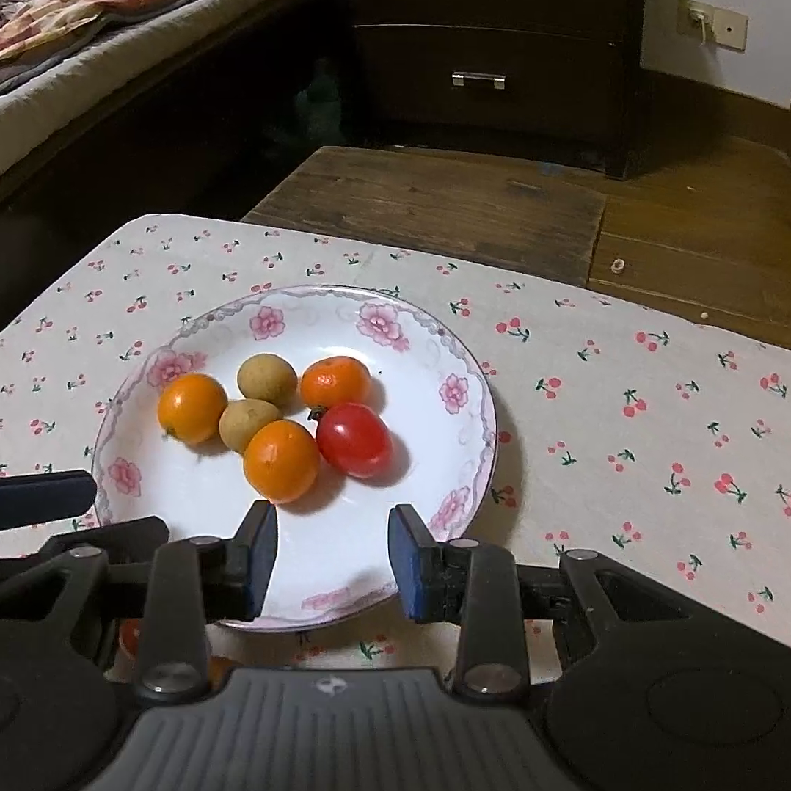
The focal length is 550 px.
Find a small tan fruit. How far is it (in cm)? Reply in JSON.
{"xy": [246, 417], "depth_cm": 25.4}
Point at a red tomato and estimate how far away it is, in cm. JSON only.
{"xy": [352, 436], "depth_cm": 23.8}
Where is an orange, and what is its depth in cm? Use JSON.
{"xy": [282, 460], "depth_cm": 23.2}
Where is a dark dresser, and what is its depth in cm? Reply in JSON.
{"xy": [494, 19], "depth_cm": 73.2}
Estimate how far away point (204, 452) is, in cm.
27.4
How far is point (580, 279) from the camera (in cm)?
34.1
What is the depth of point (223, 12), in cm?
60.8
